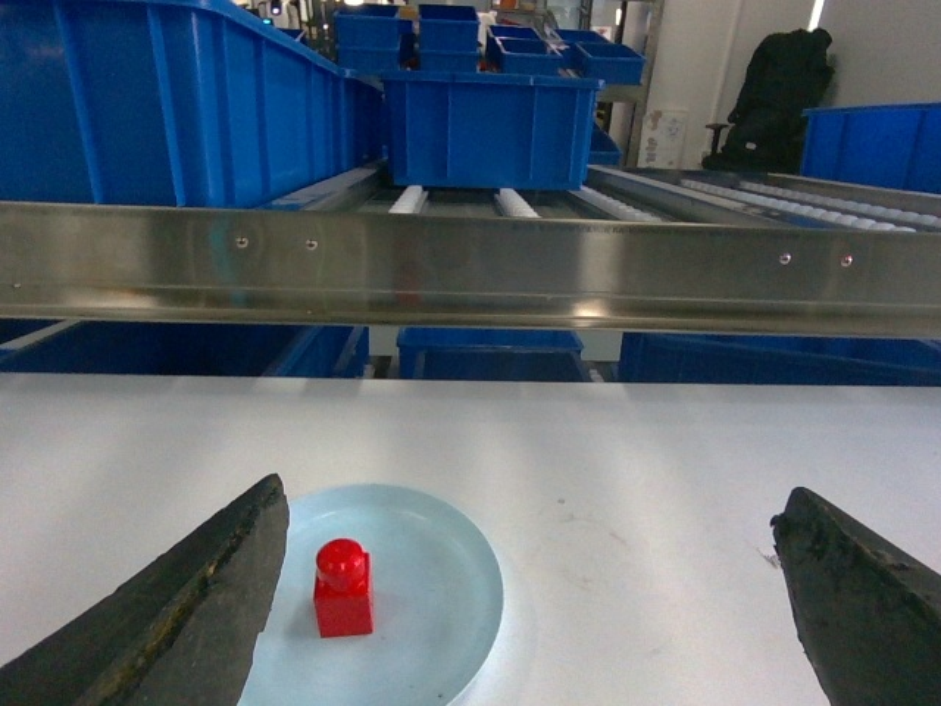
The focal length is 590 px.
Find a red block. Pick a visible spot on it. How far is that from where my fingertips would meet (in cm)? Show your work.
Where the fingertips would meet: pixel (534, 497), depth ≈ 10.1 cm
Red block: pixel (344, 577), depth ≈ 32.5 cm
Forward = object depth − fingertip depth = 32.5 − 10.1 = 22.4 cm
Right of the fingertips ≈ -8.5 cm
Down from the fingertips ≈ 9.6 cm
Straight-line distance = √(forward² + right² + down²) = √(22.4² + (-8.5)² + 9.6²) = 25.8 cm
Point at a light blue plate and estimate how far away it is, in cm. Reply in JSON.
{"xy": [435, 569], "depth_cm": 39.4}
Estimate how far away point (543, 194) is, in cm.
101.3
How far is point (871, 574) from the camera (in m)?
0.078
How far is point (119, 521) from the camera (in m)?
0.423
